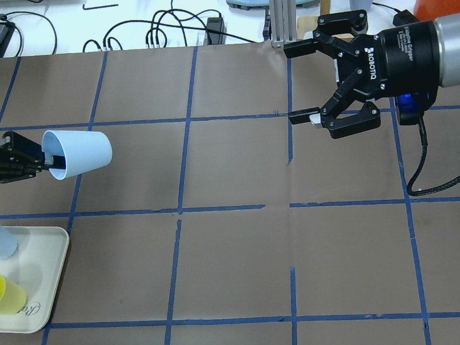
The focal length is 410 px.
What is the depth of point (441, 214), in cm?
86.1
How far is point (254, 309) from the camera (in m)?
0.797
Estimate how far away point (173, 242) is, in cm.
86.4
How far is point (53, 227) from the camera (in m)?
0.886
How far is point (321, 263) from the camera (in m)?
0.830
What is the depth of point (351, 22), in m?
0.487
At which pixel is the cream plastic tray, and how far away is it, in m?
(36, 263), 0.861 m
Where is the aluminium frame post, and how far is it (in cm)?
(283, 13), 97.3 cm
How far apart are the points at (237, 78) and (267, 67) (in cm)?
8.1
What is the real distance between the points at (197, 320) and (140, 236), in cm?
22.2
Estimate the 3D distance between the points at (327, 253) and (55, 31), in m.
1.099
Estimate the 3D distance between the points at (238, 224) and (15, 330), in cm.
47.8
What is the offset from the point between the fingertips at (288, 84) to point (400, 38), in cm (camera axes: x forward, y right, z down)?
-6.5, 11.8, -2.9
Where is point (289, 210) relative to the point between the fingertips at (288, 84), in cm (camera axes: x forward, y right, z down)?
37.3, 0.7, 15.4
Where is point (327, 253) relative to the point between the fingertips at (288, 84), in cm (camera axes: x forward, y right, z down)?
33.0, 8.4, 24.0
